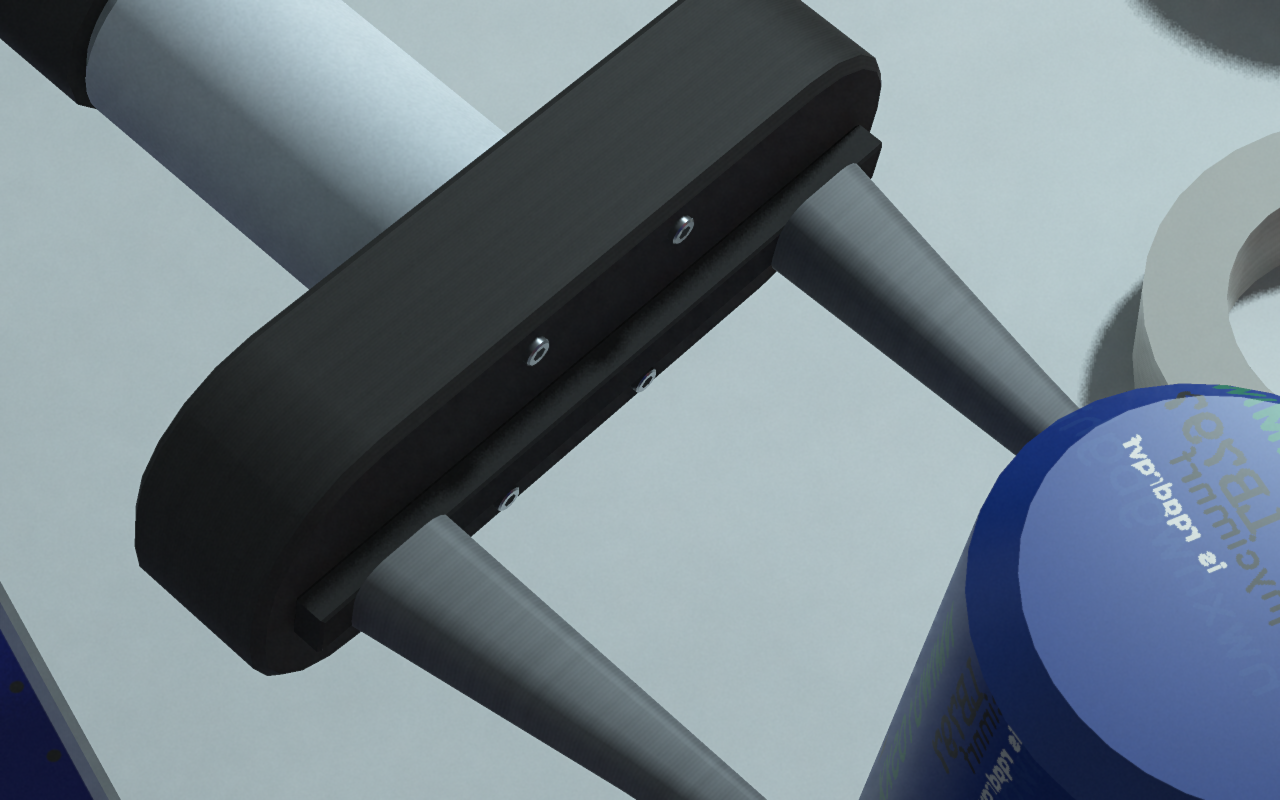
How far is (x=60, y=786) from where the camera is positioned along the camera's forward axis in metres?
1.646

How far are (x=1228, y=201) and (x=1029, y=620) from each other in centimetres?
34.5

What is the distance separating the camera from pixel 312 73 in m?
0.554

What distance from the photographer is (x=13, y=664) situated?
1687mm

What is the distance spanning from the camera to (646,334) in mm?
554

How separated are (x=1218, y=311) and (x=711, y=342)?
116 millimetres

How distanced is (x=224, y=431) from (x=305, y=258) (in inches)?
2.15

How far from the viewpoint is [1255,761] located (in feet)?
1.491

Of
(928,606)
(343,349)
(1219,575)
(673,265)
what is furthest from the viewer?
(928,606)

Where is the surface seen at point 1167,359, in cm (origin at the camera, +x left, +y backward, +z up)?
(-11.7, -76.2, 0.9)

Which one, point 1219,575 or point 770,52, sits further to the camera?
point 770,52

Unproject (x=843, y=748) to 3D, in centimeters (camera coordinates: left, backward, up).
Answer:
(-4.3, -73.3, -7.4)

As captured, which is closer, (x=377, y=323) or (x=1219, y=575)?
(x=1219, y=575)

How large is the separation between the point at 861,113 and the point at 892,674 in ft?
0.638

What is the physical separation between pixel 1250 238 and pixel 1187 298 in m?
0.025

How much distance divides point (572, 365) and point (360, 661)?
215mm

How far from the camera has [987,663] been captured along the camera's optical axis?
1.520 feet

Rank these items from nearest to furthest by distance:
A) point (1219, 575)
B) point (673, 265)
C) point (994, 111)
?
point (1219, 575)
point (673, 265)
point (994, 111)

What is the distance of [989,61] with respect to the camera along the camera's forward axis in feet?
2.783

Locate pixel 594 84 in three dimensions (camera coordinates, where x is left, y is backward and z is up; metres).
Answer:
(0.007, -0.550, 0.050)

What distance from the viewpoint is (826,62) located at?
56.0 centimetres

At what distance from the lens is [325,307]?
519 millimetres

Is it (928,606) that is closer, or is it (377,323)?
(377,323)
